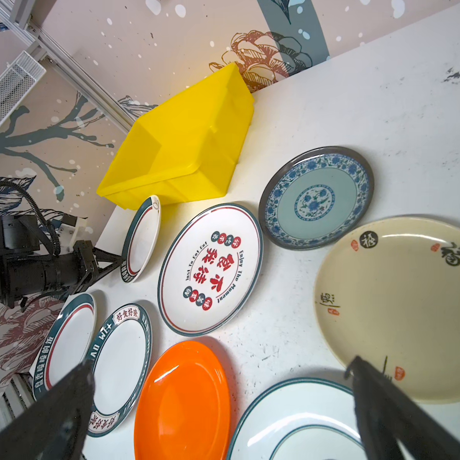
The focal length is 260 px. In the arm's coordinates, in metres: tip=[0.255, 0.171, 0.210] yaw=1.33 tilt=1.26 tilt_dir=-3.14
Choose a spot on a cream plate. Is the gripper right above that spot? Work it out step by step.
Cream plate: pixel (420, 304)
Where the gripper would land: (361, 421)
Offset right in the picture ≈ 0.076 m
Offset up in the picture ≈ 0.075 m
Picture right, in the arm's axes = (cos(yaw), sin(yaw)) = (cos(1.33), sin(1.33)) = (0.238, 0.971)
Picture up, in the arm's axes = (-sin(yaw), cos(yaw)) = (-0.971, 0.238)
Move = offset right × picture right + offset up × picture up = 0.076 × (0.238, 0.971) + 0.075 × (-0.971, 0.238) = (-0.055, 0.092) m
Target = tip + move = (0.255, 0.171) + (-0.055, 0.092) = (0.200, 0.263) m
Distance to move = √((-0.055)² + 0.092²) = 0.107 m
Lined up (within 0.02 m)? 0.107 ≥ 0.02, so no
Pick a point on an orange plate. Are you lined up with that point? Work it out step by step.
Orange plate: pixel (183, 414)
Where the gripper would land: (361, 421)
Offset right in the picture ≈ -0.202 m
Offset up in the picture ≈ 0.017 m
Picture right, in the arm's axes = (cos(yaw), sin(yaw)) = (cos(1.33), sin(1.33)) = (0.238, 0.971)
Picture up, in the arm's axes = (-sin(yaw), cos(yaw)) = (-0.971, 0.238)
Move = offset right × picture right + offset up × picture up = -0.202 × (0.238, 0.971) + 0.017 × (-0.971, 0.238) = (-0.065, -0.192) m
Target = tip + move = (0.255, 0.171) + (-0.065, -0.192) = (0.190, -0.021) m
Distance to move = √((-0.065)² + (-0.192)²) = 0.203 m
Lined up (within 0.02 m)? 0.203 ≥ 0.02, so no
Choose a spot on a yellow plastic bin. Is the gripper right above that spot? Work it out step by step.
Yellow plastic bin: pixel (195, 165)
Where the gripper would land: (361, 421)
Offset right in the picture ≈ -0.126 m
Offset up in the picture ≈ 0.319 m
Picture right, in the arm's axes = (cos(yaw), sin(yaw)) = (cos(1.33), sin(1.33)) = (0.238, 0.971)
Picture up, in the arm's axes = (-sin(yaw), cos(yaw)) = (-0.971, 0.238)
Move = offset right × picture right + offset up × picture up = -0.126 × (0.238, 0.971) + 0.319 × (-0.971, 0.238) = (-0.340, -0.046) m
Target = tip + move = (0.255, 0.171) + (-0.340, -0.046) = (-0.085, 0.125) m
Distance to move = √((-0.340)² + (-0.046)²) = 0.343 m
Lined up (within 0.02 m)? 0.343 ≥ 0.02, so no
